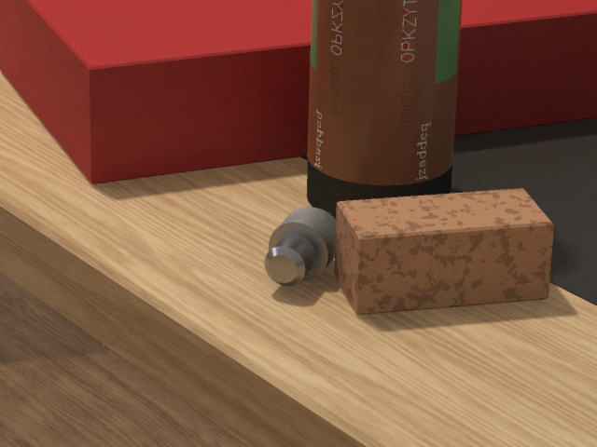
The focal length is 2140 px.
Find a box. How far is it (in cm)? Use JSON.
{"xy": [442, 250], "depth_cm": 65.6}
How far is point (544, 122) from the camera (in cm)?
81.0
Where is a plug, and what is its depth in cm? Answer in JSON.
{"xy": [301, 246], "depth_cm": 66.7}
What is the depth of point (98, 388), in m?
2.415
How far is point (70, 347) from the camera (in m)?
2.505
